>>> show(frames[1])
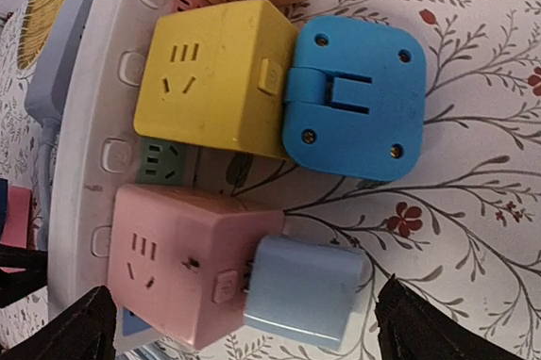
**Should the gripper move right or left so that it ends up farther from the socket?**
right

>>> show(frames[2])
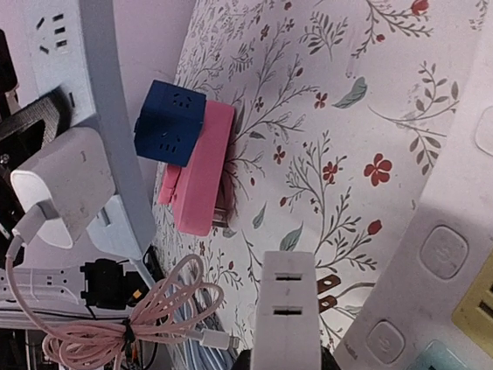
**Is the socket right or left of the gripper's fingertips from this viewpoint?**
right

